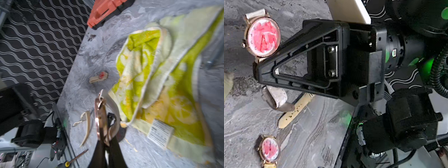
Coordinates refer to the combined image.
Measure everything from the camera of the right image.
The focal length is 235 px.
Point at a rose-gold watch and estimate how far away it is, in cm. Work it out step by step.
Pixel: (263, 37)
Edge pixels: (244, 33), (280, 34)
Apparent size = √((280 - 244)² + (34 - 33)²) = 36 px
True size ≈ 2.9 cm
Distance = focal length × true size / apparent size = 235 × 2.9 / 36 = 18.9 cm
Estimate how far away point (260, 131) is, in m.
0.318
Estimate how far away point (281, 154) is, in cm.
32.6
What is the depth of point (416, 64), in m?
0.291
